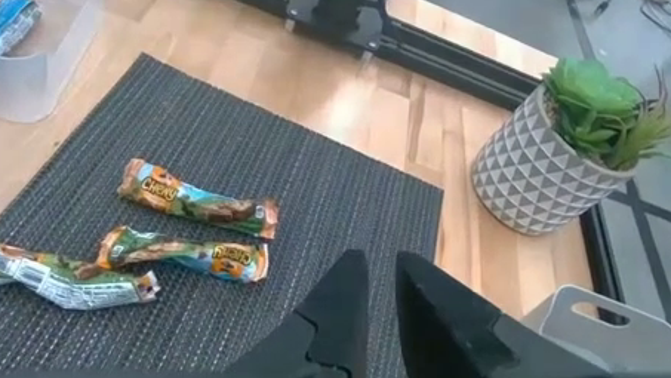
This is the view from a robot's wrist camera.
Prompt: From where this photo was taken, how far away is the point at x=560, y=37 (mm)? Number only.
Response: 2946

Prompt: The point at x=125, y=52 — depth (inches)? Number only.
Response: 19.8

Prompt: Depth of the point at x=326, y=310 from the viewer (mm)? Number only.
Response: 76

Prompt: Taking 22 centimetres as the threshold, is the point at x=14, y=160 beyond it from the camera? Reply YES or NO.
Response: YES

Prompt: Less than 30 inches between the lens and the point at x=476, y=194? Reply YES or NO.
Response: YES

